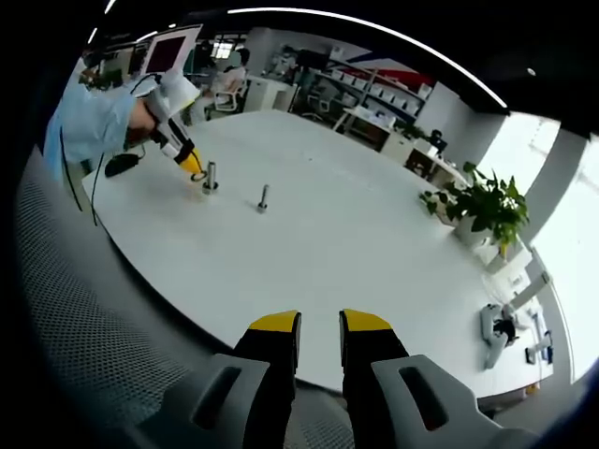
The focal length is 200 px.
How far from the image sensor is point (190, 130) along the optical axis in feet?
1.849

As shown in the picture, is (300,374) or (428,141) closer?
(300,374)

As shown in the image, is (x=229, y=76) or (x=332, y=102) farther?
(x=332, y=102)

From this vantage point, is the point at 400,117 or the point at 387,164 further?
the point at 400,117

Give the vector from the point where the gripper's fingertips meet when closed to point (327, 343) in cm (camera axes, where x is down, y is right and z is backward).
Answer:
(11.7, 0.8, -11.0)

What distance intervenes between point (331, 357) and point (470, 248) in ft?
2.584

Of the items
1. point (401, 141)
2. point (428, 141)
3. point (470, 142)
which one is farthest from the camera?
point (470, 142)

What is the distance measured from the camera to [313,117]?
457.4 cm

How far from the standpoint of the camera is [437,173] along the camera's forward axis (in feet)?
10.907

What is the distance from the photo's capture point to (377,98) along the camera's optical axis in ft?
14.456

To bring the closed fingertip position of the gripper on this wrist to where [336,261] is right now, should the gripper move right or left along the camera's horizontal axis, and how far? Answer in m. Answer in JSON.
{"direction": "right", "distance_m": 0.032}

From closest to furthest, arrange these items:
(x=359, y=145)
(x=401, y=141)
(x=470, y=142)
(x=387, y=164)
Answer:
(x=387, y=164) < (x=359, y=145) < (x=401, y=141) < (x=470, y=142)

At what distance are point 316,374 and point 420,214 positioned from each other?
658 mm

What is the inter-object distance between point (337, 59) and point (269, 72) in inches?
82.19

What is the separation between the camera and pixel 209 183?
362 millimetres

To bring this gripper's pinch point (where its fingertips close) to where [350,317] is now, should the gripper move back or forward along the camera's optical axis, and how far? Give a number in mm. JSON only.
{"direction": "back", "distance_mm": 34}

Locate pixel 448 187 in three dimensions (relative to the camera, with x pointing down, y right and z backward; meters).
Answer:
(-0.144, 0.567, -0.673)

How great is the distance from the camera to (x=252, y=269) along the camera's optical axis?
0.288 metres

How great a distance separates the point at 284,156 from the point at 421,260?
519 mm

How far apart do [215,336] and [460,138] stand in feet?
20.158

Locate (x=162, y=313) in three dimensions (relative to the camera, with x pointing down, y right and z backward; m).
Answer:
(0.124, -0.203, -0.184)

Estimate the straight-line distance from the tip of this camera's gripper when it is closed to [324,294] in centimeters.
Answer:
18.3

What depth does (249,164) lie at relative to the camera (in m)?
0.509

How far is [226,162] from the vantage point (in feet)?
1.574

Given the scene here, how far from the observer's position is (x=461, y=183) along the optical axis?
8.506ft

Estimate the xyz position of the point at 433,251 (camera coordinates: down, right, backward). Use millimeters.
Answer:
(90, 367, -514)

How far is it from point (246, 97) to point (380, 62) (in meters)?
3.989
